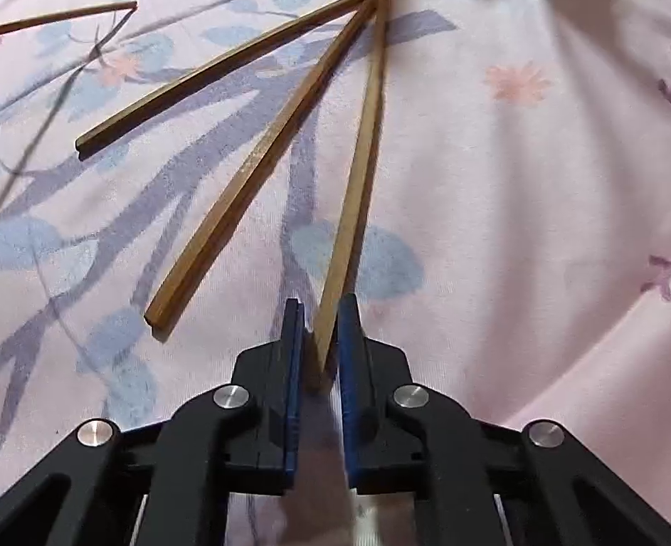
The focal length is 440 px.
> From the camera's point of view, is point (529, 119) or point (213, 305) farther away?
Point (529, 119), I'd say.
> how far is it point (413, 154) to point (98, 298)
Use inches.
Straight line: 5.0 inches.
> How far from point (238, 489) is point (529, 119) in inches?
Close to 6.6 inches.
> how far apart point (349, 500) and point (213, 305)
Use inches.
Estimated: 2.9 inches.
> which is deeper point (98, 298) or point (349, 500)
Point (98, 298), by depth.
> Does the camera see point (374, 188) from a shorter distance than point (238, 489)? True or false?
false
